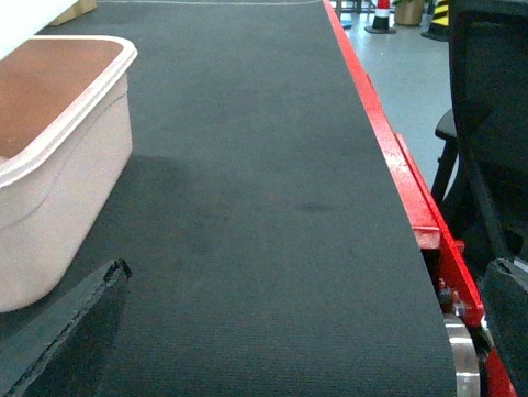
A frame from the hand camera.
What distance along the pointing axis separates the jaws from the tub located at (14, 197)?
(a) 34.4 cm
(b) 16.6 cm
b
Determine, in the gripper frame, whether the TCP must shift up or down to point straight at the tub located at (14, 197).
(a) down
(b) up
a
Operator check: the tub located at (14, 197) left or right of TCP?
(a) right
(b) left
b
